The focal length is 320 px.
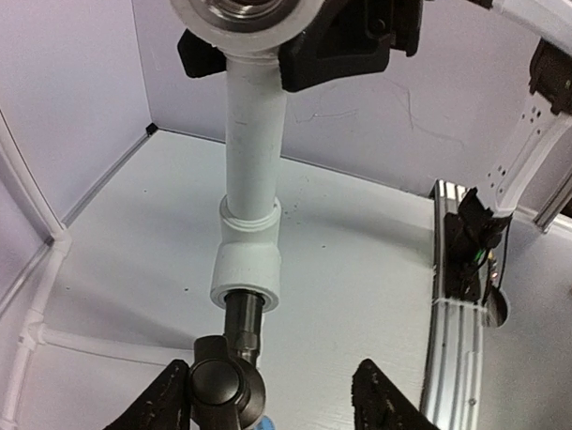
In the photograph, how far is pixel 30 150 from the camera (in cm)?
44.7

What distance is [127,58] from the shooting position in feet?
2.03

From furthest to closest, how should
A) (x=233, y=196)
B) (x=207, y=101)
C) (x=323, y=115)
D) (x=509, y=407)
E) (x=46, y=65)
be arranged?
1. (x=207, y=101)
2. (x=323, y=115)
3. (x=46, y=65)
4. (x=509, y=407)
5. (x=233, y=196)

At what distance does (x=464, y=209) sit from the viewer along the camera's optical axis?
470mm

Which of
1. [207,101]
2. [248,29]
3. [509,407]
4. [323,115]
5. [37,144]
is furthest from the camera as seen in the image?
[207,101]

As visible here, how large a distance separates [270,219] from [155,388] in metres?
0.11

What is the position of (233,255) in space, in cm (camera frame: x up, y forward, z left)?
(-2.1, 16.3, 2.7)

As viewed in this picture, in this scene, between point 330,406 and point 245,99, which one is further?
point 330,406

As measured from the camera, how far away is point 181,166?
2.225ft

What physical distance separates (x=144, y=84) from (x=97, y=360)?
25.22 inches

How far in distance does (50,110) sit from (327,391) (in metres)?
0.67

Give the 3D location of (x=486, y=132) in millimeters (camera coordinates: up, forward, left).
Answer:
(164, 546, -407)

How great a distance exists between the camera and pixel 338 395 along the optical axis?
39.3 cm

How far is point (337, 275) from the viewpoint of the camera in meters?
0.52

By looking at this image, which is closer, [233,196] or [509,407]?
[233,196]

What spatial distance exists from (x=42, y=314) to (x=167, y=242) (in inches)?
10.41

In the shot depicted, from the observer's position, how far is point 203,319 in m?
0.46

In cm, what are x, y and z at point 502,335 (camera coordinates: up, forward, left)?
(-21.0, 44.3, -37.8)

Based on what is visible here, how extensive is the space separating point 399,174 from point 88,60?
0.71m

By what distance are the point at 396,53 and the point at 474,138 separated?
0.24 metres

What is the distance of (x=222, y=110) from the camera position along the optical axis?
707 millimetres

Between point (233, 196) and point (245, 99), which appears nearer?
point (245, 99)

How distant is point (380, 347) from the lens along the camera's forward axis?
0.44m
